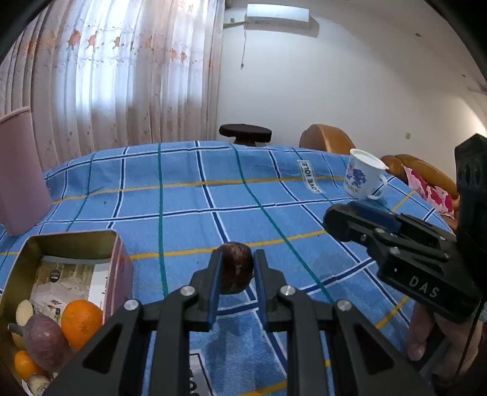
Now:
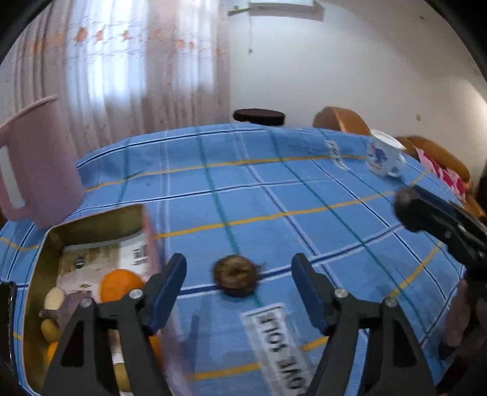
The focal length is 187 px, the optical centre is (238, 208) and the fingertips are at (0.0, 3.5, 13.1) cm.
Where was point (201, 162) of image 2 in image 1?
[157, 181]
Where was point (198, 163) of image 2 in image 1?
[154, 182]
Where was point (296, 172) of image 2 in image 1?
[256, 196]
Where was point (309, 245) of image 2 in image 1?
[249, 286]
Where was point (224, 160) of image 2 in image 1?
[180, 181]
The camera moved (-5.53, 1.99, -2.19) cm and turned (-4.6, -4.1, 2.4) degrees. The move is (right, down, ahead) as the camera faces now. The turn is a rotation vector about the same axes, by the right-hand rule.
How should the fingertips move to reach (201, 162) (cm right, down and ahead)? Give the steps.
Match in image 1: (157, 181)
Lens distortion: too large to triangulate
Depth: about 34.5 cm
Right of the camera: about -7.1 cm
Down from the camera: about -8.8 cm
From the fingertips = (right, down, depth) - fingertips = (-7.1, -8.8, 34.5) - (0.0, 3.5, 13.1) = (-7.1, -12.3, 21.4) cm
Between the fingers? no
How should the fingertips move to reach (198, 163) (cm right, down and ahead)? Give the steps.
Match in image 1: (154, 182)
Lens distortion: too large to triangulate
Depth: about 34.4 cm
Right of the camera: about -7.6 cm
Down from the camera: about -8.7 cm
From the fingertips = (right, down, depth) - fingertips = (-7.6, -8.7, 34.4) - (0.0, 3.5, 13.1) = (-7.6, -12.2, 21.3) cm
Between the fingers? no
